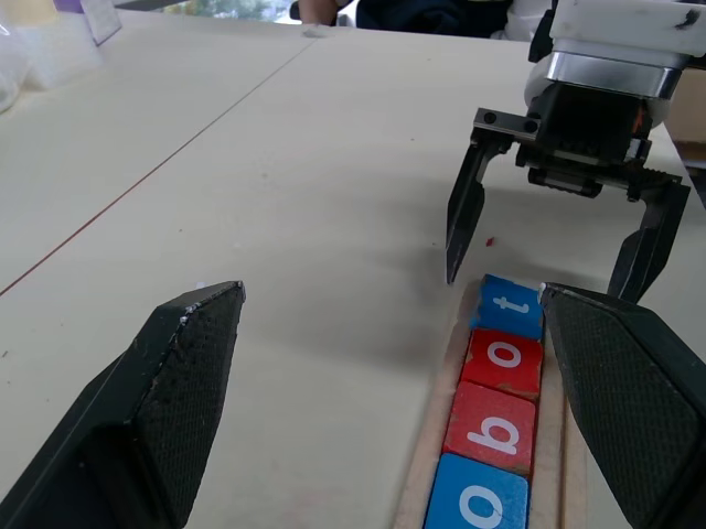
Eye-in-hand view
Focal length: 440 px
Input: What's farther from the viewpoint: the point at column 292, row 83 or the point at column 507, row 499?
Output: The point at column 292, row 83
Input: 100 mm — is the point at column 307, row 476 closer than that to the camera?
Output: Nope
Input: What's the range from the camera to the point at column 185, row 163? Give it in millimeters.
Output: 316 mm
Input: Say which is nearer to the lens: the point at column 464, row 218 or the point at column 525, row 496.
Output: The point at column 525, row 496
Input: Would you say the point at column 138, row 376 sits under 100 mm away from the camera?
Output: Yep
